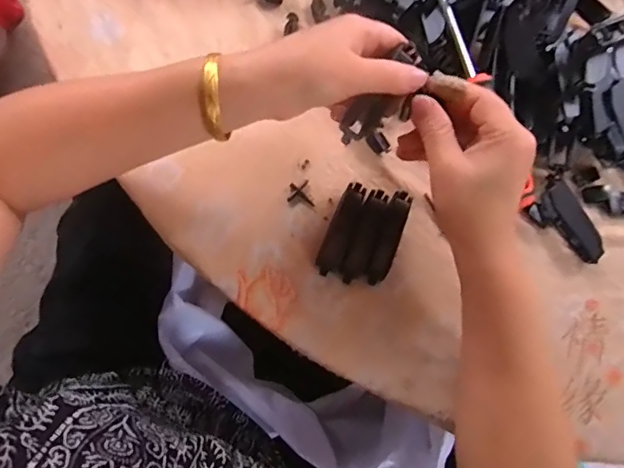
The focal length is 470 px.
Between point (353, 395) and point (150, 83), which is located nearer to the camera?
point (150, 83)

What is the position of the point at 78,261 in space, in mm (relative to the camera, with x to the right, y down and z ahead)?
(-251, 29, 495)

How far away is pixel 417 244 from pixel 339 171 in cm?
8.6

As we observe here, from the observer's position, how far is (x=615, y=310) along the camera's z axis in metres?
0.382

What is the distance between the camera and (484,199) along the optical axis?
0.954 ft

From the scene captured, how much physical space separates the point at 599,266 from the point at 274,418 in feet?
1.196

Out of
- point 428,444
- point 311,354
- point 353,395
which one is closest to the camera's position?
point 311,354

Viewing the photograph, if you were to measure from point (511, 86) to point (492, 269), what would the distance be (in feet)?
0.601

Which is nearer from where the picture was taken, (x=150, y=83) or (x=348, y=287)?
(x=150, y=83)

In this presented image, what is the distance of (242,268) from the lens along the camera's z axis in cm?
36.5

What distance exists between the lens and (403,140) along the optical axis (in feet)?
1.097

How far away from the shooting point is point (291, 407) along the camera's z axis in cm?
56.5

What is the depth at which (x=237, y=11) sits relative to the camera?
1.342 ft

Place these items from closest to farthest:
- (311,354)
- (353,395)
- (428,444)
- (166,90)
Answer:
(166,90) < (311,354) < (428,444) < (353,395)

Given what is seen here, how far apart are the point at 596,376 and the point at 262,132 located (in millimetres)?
321

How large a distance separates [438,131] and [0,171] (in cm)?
27.4

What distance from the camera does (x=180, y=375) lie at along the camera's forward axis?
0.490m

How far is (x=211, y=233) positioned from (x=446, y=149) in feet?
0.606

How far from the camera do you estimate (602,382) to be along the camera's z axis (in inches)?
14.56

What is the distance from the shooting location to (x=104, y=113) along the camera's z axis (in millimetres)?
284

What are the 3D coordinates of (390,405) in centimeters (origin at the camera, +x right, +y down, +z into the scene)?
(9.4, 20.7, 57.4)

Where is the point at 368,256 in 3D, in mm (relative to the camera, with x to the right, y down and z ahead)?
(43, 17, 365)
